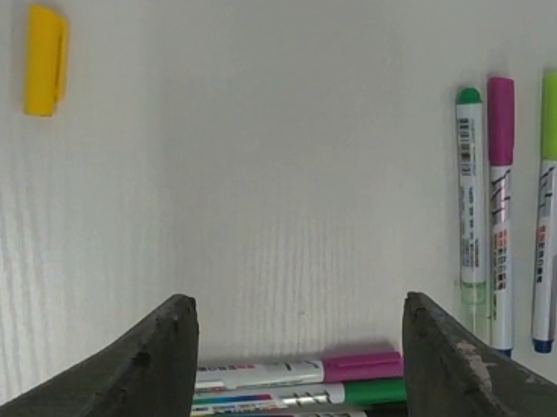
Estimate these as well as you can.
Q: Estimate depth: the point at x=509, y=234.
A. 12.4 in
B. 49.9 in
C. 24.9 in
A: A.
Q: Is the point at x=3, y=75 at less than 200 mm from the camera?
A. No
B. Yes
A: A.
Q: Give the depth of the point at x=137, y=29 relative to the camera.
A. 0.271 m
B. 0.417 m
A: A.
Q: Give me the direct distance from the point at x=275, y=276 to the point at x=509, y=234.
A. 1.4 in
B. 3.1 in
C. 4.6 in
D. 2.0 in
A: C.
